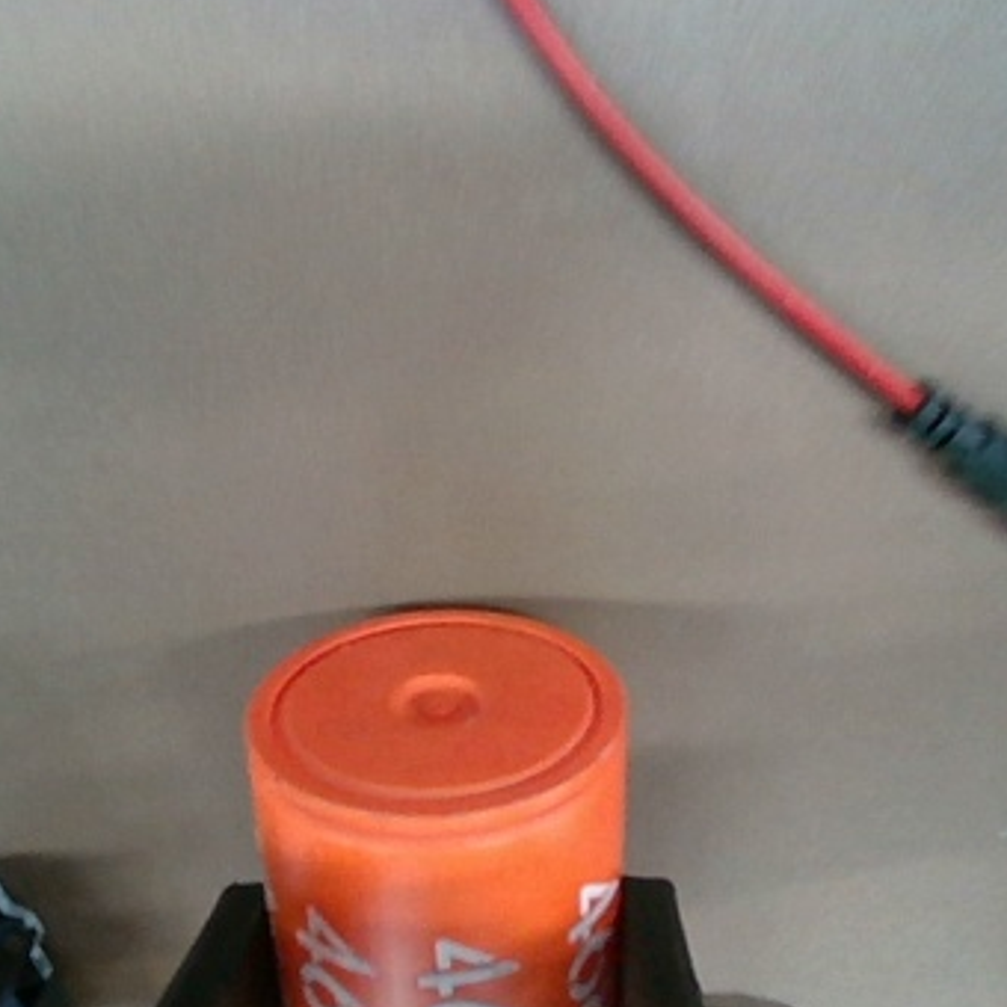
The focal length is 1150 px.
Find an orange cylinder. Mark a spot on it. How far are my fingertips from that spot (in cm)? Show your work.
Where the fingertips would meet: at (449, 944), depth ≈ 16.4 cm
Orange cylinder: at (436, 750), depth ≈ 12.9 cm
Forward = object depth - fingertip depth = 12.9 - 16.4 = -3.5 cm
Right of the fingertips ≈ 0.1 cm
Down from the fingertips ≈ -3.5 cm
Distance = √(forward² + right² + down²) = √((-3.5)² + 0.1² + (-3.5)²) = 5.0 cm
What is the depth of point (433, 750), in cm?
12.9
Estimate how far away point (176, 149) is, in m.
0.139
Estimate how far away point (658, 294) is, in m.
0.148
